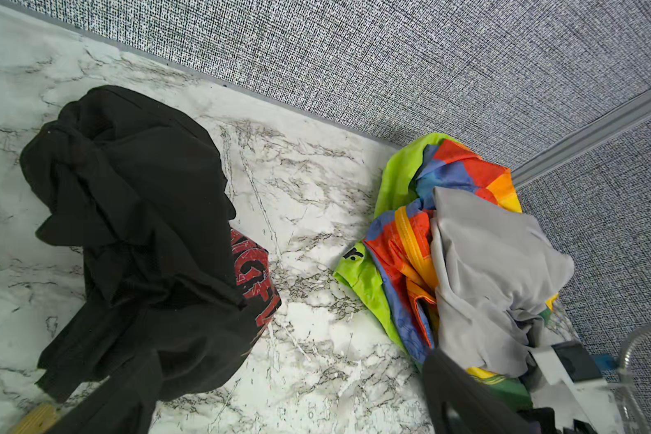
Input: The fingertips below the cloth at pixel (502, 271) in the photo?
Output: yes
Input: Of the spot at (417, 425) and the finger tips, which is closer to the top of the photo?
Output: the finger tips
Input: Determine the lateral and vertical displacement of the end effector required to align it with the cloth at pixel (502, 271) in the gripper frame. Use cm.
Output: right: 26.8cm, down: 13.3cm
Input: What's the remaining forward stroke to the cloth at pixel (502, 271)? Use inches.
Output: 8.2in
